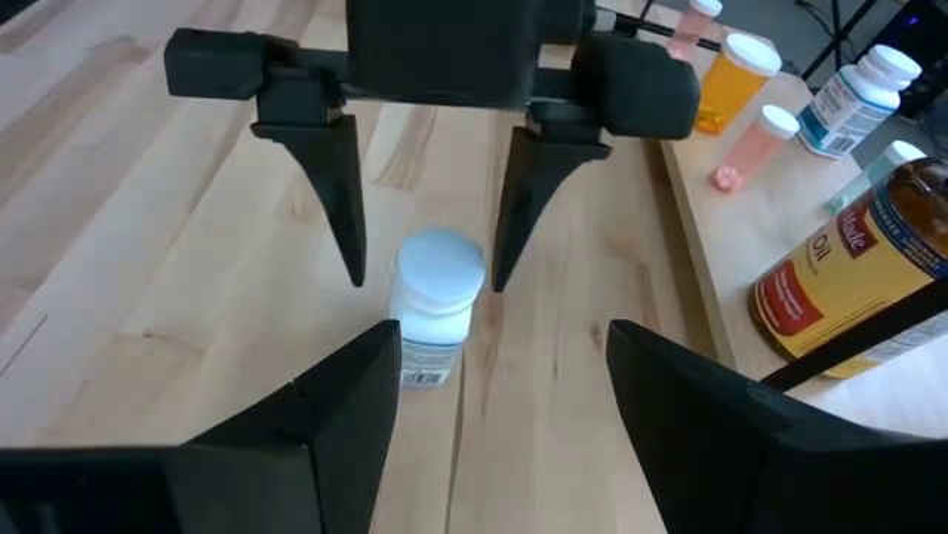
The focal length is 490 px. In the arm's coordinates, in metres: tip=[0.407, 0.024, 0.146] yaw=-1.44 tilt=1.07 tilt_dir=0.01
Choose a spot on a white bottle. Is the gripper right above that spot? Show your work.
White bottle: at (439, 261)
Going straight down, the gripper lands at: (424, 511)
Gap right in the image: about -0.011 m, ignoring height (the point only appears right of the landing spot because of the viewpoint)
Gap up in the image: about 0.078 m
Image right, in the arm's axes = (cos(yaw), sin(yaw)) = (cos(-1.44), sin(-1.44)) = (0.130, -0.991)
Image up, in the arm's axes = (-sin(yaw), cos(yaw)) = (0.991, 0.130)
Move = gap right * image right + gap up * image up = -0.011 * (0.130, -0.991) + 0.078 * (0.991, 0.130) = (0.076, 0.021) m
Goal = tip + move = (0.407, 0.024) + (0.076, 0.021) = (0.483, 0.045) m
Length of the move = sqrt(0.076^2 + 0.021^2) = 0.079 m
Lined up (within 0.02 m)? 0.079 >= 0.02, so no
